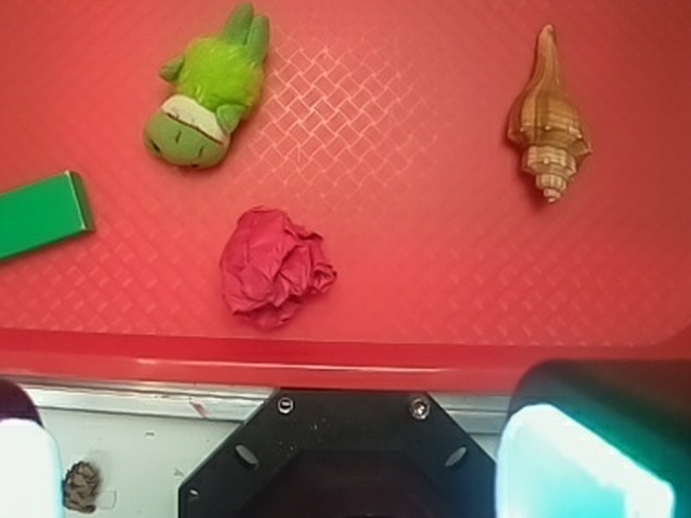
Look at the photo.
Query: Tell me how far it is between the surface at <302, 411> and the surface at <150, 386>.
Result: About 7.4 cm
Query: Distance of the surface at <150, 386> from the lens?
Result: About 27.6 cm
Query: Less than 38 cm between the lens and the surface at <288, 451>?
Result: Yes
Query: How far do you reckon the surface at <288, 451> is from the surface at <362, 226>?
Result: About 10.4 cm
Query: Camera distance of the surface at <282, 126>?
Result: About 27.8 cm
